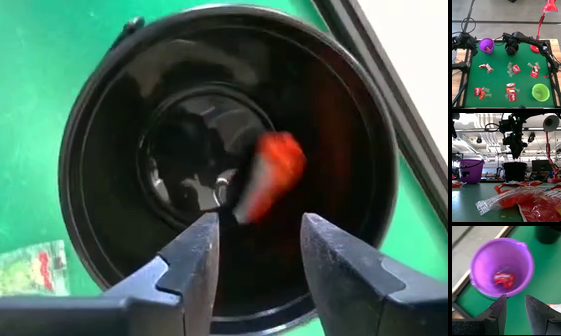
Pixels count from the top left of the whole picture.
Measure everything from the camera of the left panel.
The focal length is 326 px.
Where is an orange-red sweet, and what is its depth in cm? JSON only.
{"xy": [271, 174], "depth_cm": 22.5}
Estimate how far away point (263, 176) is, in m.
0.229
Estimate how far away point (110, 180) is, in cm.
17.8
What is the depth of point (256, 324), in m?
0.152
